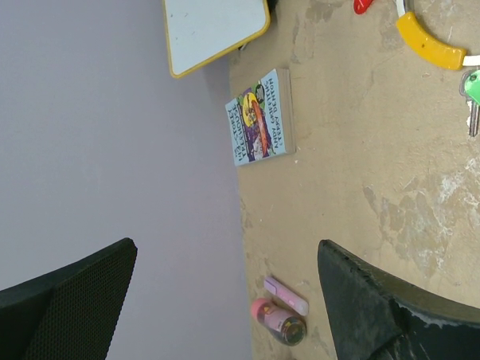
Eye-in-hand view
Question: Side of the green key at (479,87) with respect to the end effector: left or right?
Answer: right

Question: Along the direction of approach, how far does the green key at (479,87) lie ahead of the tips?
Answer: roughly 14.1 cm

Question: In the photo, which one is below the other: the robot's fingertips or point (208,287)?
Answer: point (208,287)

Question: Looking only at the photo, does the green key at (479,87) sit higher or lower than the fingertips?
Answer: higher

